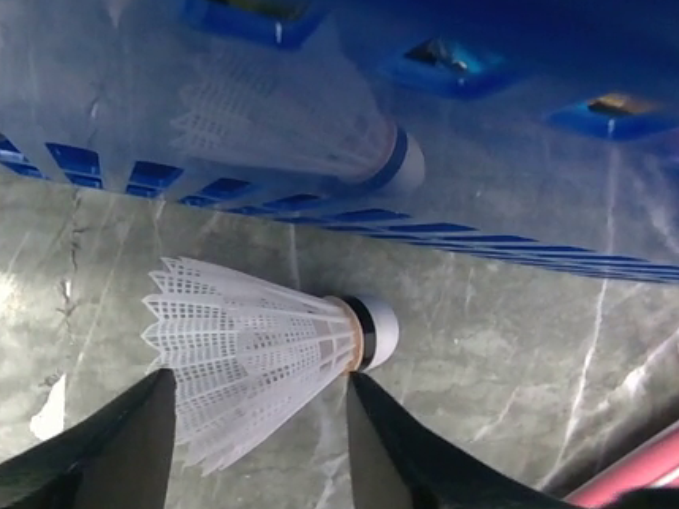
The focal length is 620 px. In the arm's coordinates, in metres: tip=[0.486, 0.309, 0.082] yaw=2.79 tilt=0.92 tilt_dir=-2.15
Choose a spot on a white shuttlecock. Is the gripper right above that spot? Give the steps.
White shuttlecock: pixel (252, 346)
Going straight down, the gripper lands at: (224, 373)
Offset right in the picture ~ 0.007 m
Offset up in the picture ~ 0.008 m
Picture right, in the arm's axes = (cos(yaw), sin(yaw)) = (cos(2.79), sin(2.79)) = (-0.939, 0.344)
Picture up, in the arm's axes = (-sin(yaw), cos(yaw)) = (-0.344, -0.939)
Move = offset right * picture right + offset up * picture up = 0.007 * (-0.939, 0.344) + 0.008 * (-0.344, -0.939) = (-0.009, -0.005) m
Goal = tip + move = (0.486, 0.309) + (-0.009, -0.005) = (0.477, 0.304) m
Distance to move = sqrt((-0.009)**2 + (-0.005)**2) = 0.010 m
Lined up (within 0.02 m)? 0.010 < 0.02, so yes
